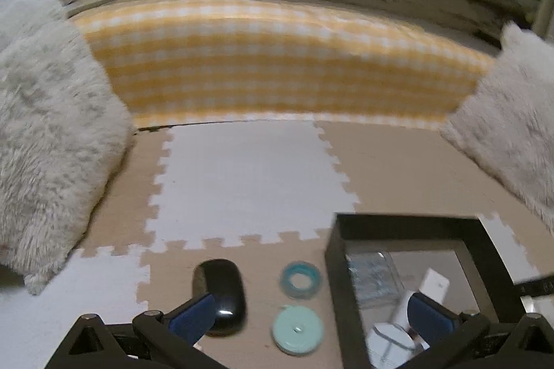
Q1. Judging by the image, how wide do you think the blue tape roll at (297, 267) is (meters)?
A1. 0.043 meters

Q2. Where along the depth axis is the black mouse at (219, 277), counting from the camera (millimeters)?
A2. 271 millimeters

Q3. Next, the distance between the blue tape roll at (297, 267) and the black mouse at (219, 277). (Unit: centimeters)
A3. 8.8 centimeters

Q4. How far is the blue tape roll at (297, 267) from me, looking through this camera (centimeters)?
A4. 31.9 centimeters

